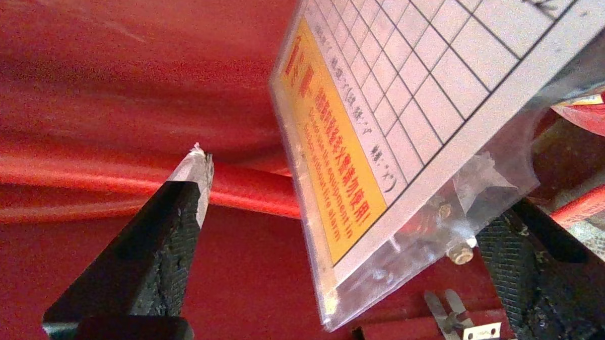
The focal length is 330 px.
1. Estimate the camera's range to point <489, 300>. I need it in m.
around 0.302 meters
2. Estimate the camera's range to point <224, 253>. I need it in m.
around 0.245 meters
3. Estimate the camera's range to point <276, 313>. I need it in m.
around 0.232 meters
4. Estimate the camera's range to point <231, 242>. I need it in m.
around 0.252 meters
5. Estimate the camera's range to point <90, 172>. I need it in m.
around 0.152 meters
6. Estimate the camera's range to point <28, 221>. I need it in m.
around 0.209 meters
